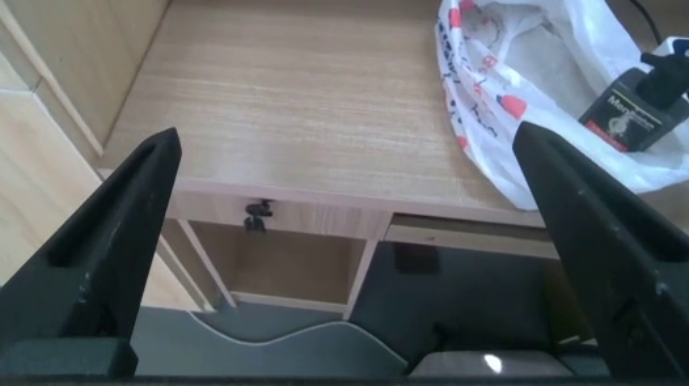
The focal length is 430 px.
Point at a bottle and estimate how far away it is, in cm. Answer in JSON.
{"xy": [638, 110], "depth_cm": 37.8}
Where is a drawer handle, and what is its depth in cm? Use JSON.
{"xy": [257, 210], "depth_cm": 46.6}
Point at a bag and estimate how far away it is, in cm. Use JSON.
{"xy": [536, 47], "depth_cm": 53.5}
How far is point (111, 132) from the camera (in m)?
0.456
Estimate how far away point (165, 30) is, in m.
0.543
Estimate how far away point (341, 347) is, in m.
0.997
